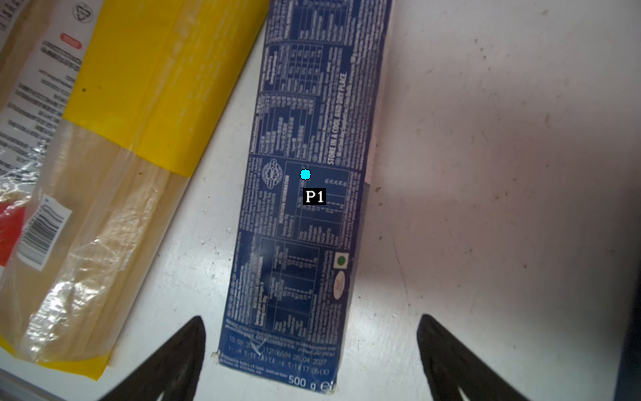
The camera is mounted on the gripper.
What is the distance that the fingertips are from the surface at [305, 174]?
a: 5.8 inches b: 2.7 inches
b
